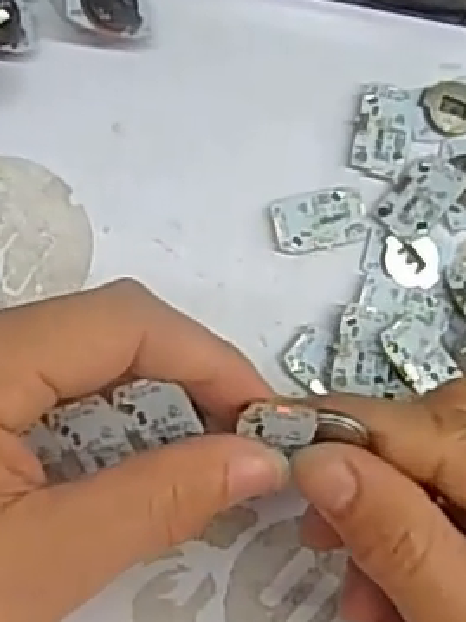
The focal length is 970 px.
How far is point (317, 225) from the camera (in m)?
0.307
